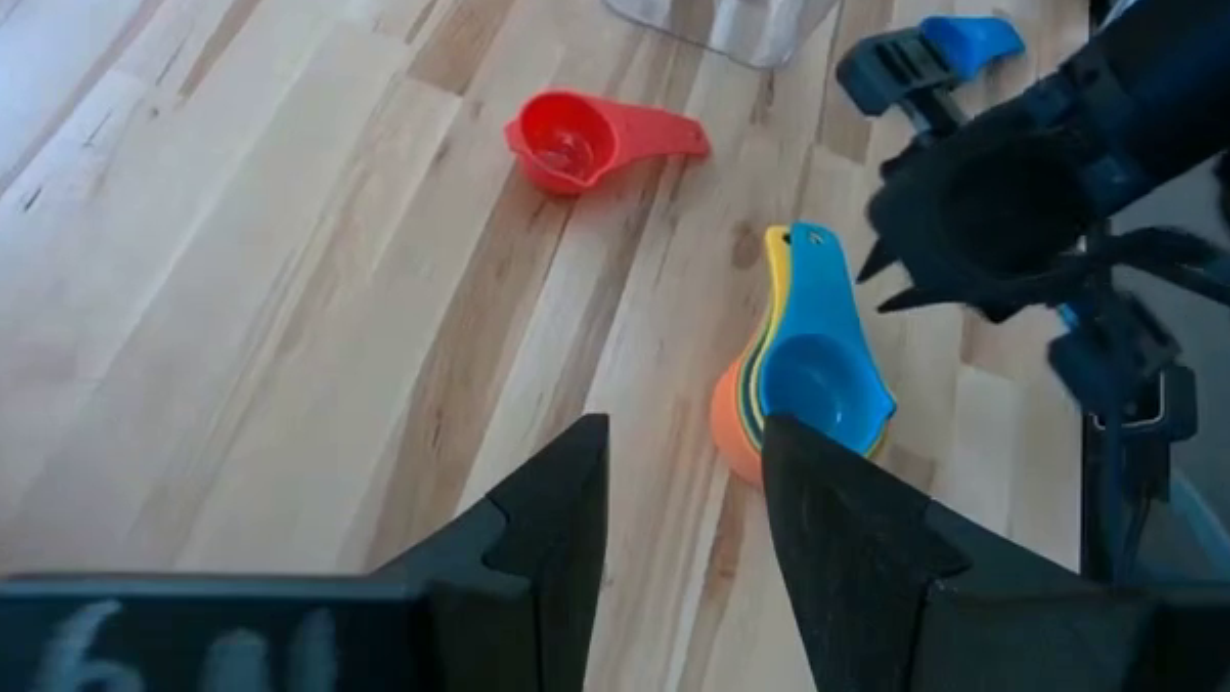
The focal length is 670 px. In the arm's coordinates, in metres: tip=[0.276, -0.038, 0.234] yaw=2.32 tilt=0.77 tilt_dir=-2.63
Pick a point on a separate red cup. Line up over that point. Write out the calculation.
Separate red cup: at (578, 134)
Where the gripper would land: (548, 557)
Offset right in the image ≈ 0.004 m
Offset up in the image ≈ 0.245 m
Image right, in the arm's axes = (cos(yaw), sin(yaw)) = (cos(2.32), sin(2.32)) = (-0.681, 0.732)
Image up, in the arm's axes = (-sin(yaw), cos(yaw)) = (-0.732, -0.681)
Move = offset right * image right + offset up * image up = 0.004 * (-0.681, 0.732) + 0.245 * (-0.732, -0.681) = (-0.182, -0.164) m
New position = tip + move = (0.276, -0.038) + (-0.182, -0.164) = (0.094, -0.202) m
Distance to move = sqrt((-0.182)^2 + (-0.164)^2) = 0.245 m
Lined up before the move (within 0.02 m)? 0.245 >= 0.02, so no
